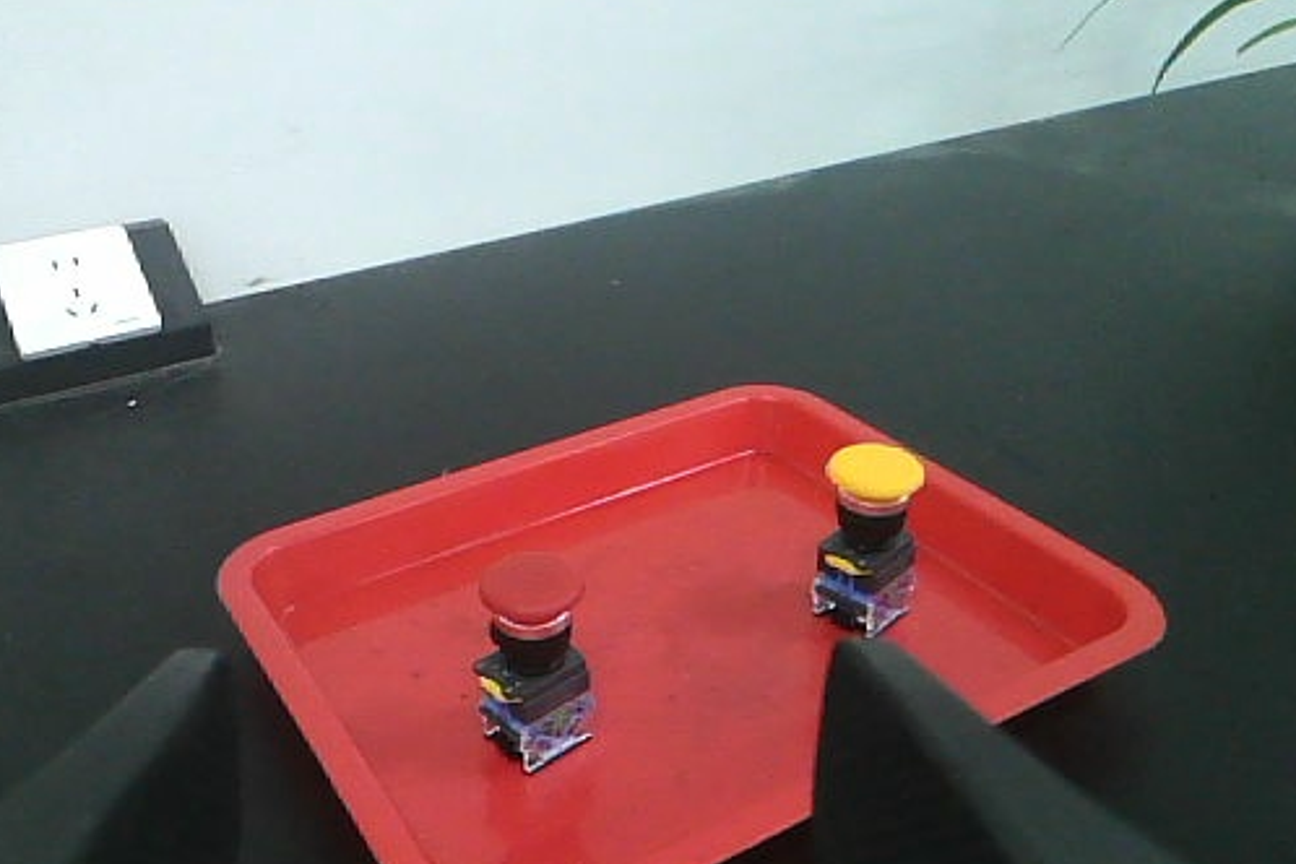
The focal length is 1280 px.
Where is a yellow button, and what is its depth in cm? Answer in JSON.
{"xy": [873, 472], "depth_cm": 52.5}
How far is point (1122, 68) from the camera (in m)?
1.29
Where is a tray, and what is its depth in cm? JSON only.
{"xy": [688, 511], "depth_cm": 64.4}
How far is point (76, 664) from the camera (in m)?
0.56
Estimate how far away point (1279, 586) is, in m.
0.58
